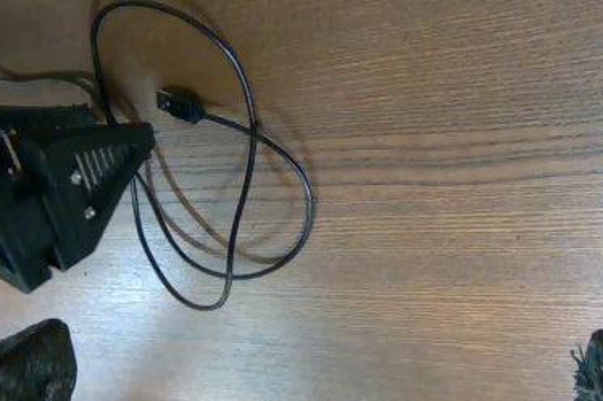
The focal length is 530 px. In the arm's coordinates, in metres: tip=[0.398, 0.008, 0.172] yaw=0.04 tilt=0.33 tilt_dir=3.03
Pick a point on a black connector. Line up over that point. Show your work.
Black connector: pixel (181, 103)
Going straight down, the gripper lands at: (453, 101)
Error right in the picture ~ -0.151 m
Error up in the picture ~ -0.013 m
Picture right, in the arm's axes = (cos(yaw), sin(yaw)) = (cos(0.04), sin(0.04)) = (0.999, 0.040)
Picture up, in the arm's axes = (-sin(yaw), cos(yaw)) = (-0.040, 0.999)
Move = error right * picture right + error up * picture up = -0.151 * (0.999, 0.040) + (-0.013) * (-0.040, 0.999) = (-0.150, -0.019) m
New position = tip + move = (0.398, 0.008) + (-0.150, -0.019) = (0.248, -0.011) m
Distance to move = sqrt((-0.150)**2 + (-0.019)**2) = 0.151 m
Lined up already (within 0.02 m)? 0.151 >= 0.02, so no
